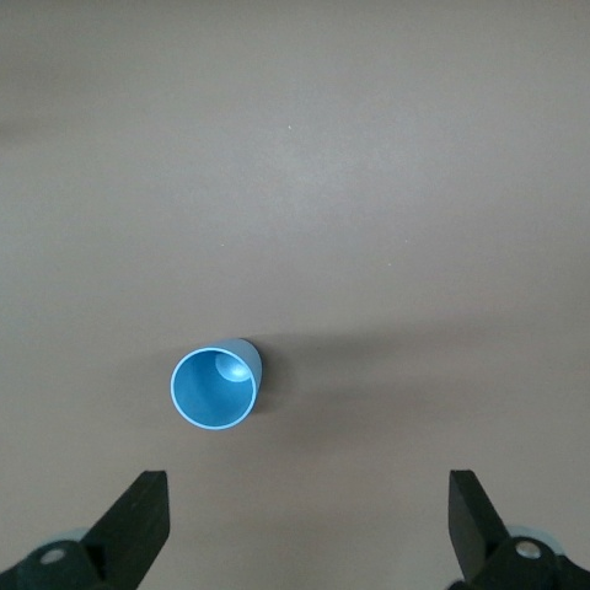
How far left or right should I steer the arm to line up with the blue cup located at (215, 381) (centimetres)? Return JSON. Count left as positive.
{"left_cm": 12.8}
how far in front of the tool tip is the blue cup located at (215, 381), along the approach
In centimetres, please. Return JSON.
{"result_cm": 35.8}
